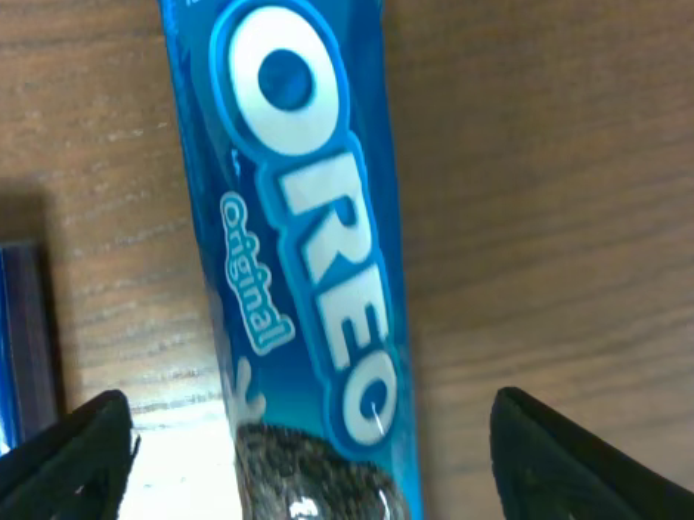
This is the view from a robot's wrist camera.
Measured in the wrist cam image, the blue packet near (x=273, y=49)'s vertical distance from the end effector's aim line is 6.8 centimeters up.
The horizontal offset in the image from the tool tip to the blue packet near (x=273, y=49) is 0.6 centimeters to the left.
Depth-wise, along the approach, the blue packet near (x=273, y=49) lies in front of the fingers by 2.7 centimeters.
